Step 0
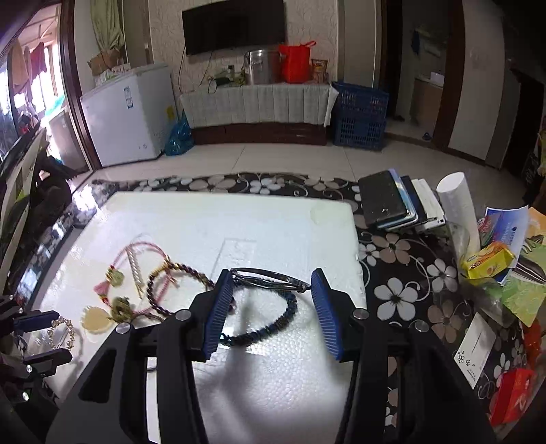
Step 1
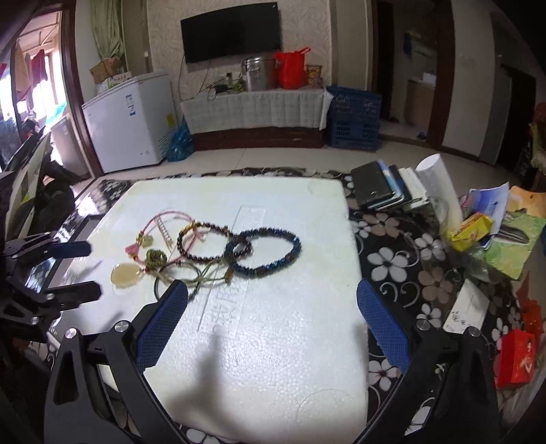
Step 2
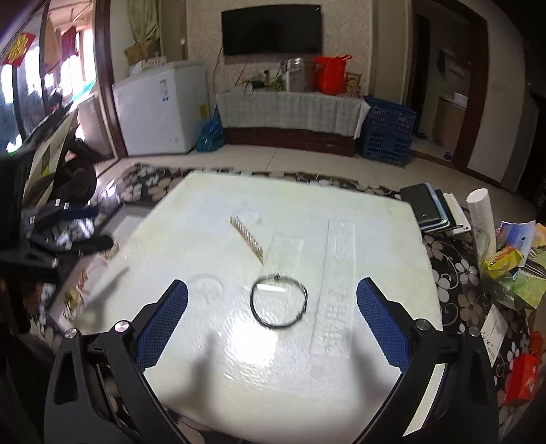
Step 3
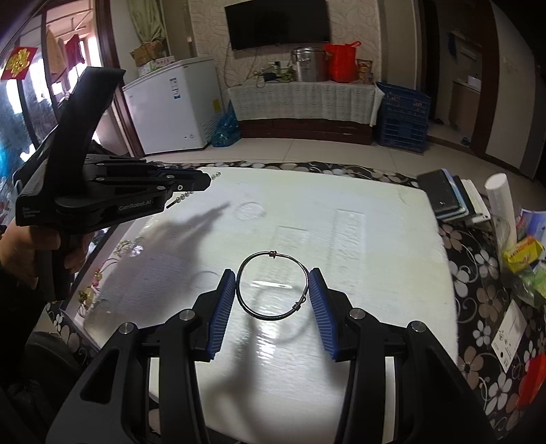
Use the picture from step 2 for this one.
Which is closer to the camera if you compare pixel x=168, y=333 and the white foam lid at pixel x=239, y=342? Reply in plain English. Of the white foam lid at pixel x=239, y=342 and pixel x=168, y=333, the one nearer the lens is pixel x=168, y=333.
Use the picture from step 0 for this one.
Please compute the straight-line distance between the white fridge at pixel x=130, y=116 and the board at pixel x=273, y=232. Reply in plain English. Straight-line distance, the white fridge at pixel x=130, y=116 to the board at pixel x=273, y=232: 180.7 centimeters.
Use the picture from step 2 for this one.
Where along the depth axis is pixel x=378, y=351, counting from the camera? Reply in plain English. The image puts pixel x=378, y=351 at a depth of 12.1 centimeters.
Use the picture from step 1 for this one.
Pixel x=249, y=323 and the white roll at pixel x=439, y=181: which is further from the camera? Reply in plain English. When pixel x=249, y=323 and the white roll at pixel x=439, y=181 are compared by camera distance, the farther is the white roll at pixel x=439, y=181.
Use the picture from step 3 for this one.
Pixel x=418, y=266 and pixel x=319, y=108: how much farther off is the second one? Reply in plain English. With pixel x=418, y=266 set to zero depth, pixel x=319, y=108 sits at 123.4 centimeters.
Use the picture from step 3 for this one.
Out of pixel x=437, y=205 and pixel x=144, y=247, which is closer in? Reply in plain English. In the depth comparison of pixel x=437, y=205 and pixel x=144, y=247, the closer one is pixel x=144, y=247.
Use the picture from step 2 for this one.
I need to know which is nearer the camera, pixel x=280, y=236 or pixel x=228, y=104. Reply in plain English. Comparing pixel x=280, y=236 with pixel x=228, y=104, the nearer to the camera is pixel x=280, y=236.
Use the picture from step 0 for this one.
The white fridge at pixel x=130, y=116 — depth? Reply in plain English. Along the camera's viewing axis, the white fridge at pixel x=130, y=116 is 127.2 centimeters out.
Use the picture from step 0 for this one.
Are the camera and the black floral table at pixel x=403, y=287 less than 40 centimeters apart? Yes.
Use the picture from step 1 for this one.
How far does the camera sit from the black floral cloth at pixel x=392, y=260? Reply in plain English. Relative to the camera, the black floral cloth at pixel x=392, y=260 sits at a depth of 28.0 centimeters.
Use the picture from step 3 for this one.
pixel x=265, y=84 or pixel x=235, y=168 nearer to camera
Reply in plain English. Weighing pixel x=265, y=84 against pixel x=235, y=168 for camera distance, the nearer is pixel x=235, y=168.
